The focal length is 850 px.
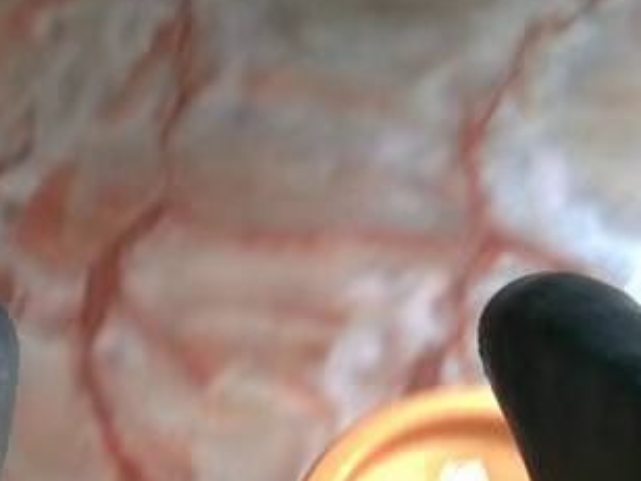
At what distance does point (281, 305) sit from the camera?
1.190 ft

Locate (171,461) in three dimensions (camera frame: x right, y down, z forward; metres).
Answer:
(-0.055, 0.082, 0.304)

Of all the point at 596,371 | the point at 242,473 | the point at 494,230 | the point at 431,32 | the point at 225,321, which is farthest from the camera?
the point at 431,32

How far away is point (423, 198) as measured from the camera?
42.0 cm

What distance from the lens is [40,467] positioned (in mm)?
295

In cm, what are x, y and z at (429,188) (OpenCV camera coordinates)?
(5.2, -2.5, 42.6)

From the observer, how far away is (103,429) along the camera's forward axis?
0.31 m

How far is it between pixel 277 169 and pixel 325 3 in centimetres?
15.9

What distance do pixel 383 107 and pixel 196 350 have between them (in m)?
0.19

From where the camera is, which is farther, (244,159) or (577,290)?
(244,159)

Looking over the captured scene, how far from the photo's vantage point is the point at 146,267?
36.6cm

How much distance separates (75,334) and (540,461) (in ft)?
0.90

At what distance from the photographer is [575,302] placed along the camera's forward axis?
96mm

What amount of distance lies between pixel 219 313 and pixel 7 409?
0.26 meters

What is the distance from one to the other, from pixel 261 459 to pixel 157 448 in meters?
0.04

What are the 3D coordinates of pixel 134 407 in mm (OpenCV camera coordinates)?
(-72, 64, 317)

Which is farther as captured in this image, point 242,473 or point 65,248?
point 65,248

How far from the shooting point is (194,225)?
38.8cm

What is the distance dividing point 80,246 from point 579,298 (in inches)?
12.04

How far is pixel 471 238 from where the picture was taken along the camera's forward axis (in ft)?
1.33

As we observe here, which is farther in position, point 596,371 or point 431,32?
point 431,32

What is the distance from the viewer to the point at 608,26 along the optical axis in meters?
0.55

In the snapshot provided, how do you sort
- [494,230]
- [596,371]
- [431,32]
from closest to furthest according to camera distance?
[596,371]
[494,230]
[431,32]
